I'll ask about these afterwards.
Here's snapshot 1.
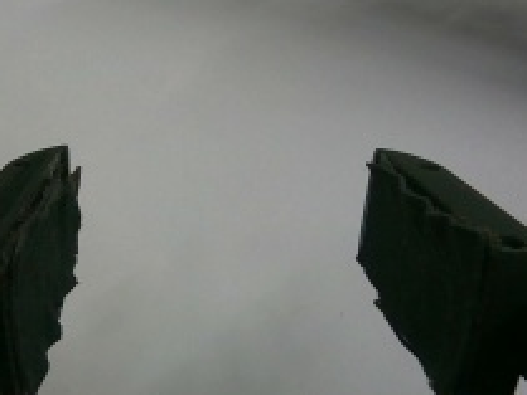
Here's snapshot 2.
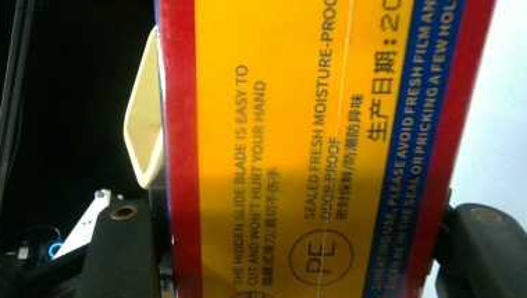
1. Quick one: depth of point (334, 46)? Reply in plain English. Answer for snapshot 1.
The distance from the camera to point (334, 46) is 34.0 centimetres.
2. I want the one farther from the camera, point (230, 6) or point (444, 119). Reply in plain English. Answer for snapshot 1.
Comparing how far point (230, 6) and point (444, 119) are from the camera, the farther is point (230, 6).
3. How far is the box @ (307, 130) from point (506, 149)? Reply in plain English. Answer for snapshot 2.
Straight-line distance, the box @ (307, 130) to point (506, 149): 20.5 centimetres.
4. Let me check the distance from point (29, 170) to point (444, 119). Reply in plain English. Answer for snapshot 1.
From point (29, 170) to point (444, 119) it is 24.8 centimetres.
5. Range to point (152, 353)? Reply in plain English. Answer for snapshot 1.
Point (152, 353) appears at a camera distance of 18.8 centimetres.
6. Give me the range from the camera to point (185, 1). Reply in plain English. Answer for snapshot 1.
The depth of point (185, 1) is 37.0 centimetres.
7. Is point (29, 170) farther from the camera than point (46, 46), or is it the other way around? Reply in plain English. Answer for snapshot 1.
Of point (29, 170) and point (46, 46), the more remote from the camera is point (46, 46).
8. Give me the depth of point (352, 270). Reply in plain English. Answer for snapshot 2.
Point (352, 270) lies at roughly 7.7 centimetres from the camera.
